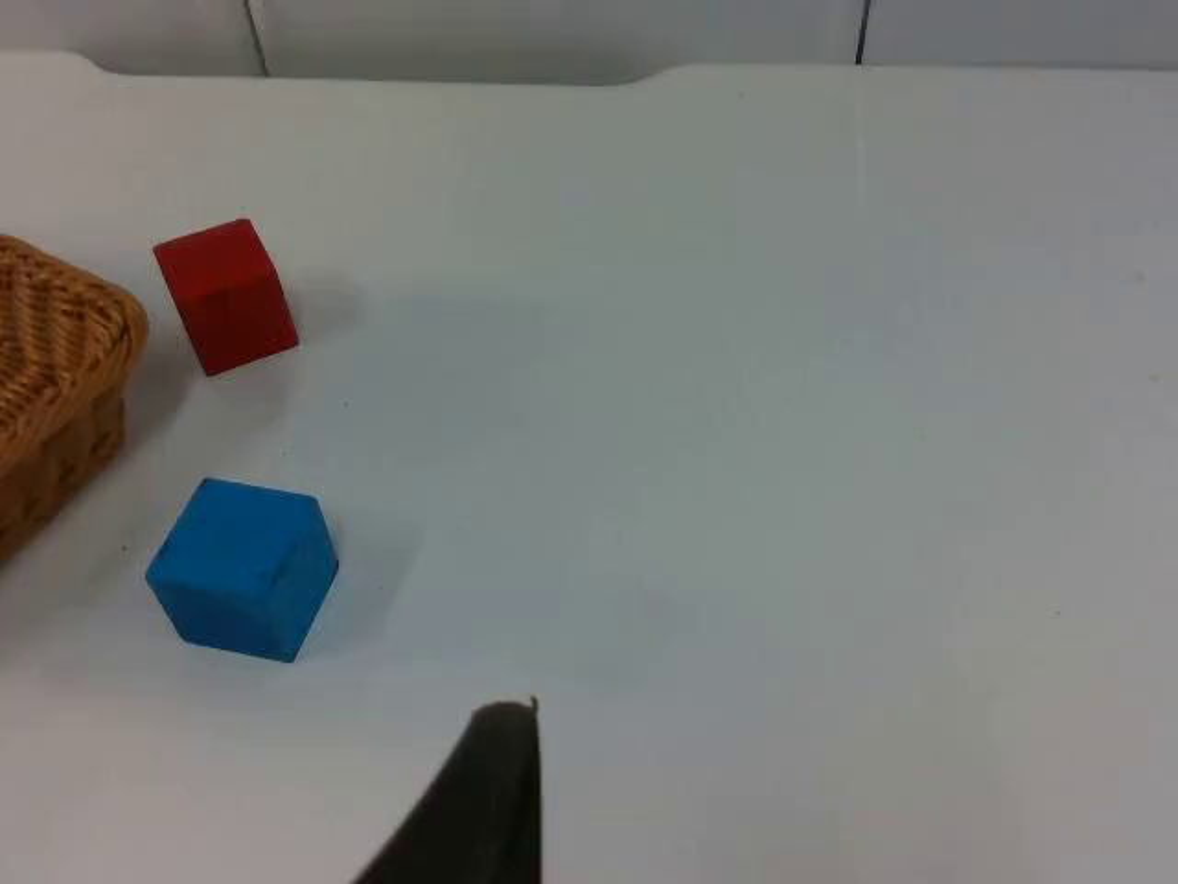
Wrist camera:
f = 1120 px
Query: Which of these is closer to the viewer: the blue cube @ x=243, y=569 or the wicker basket @ x=70, y=326?
Result: The blue cube is nearer.
Query: Length of the red cube @ x=218, y=267?
Result: Around 66 mm, longest side.
Query: What would you say the width of the red cube @ x=218, y=267 is?
Result: About 47 mm, judging by the image.
Query: How wide does the hand have to open to take the blue cube @ x=243, y=569?
Result: Just about 70 mm.
Query: Quick one: depth of the red cube @ x=218, y=267?
Result: Roughly 538 mm.
